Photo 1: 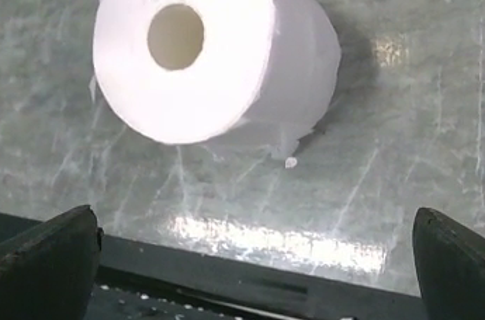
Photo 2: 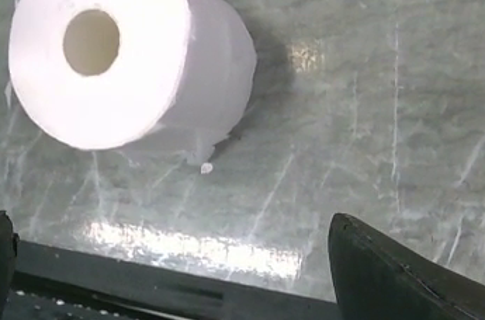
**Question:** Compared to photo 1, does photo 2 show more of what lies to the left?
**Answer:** no

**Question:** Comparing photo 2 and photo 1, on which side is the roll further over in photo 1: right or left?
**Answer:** right

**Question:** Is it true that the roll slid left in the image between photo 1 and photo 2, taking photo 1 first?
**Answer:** yes

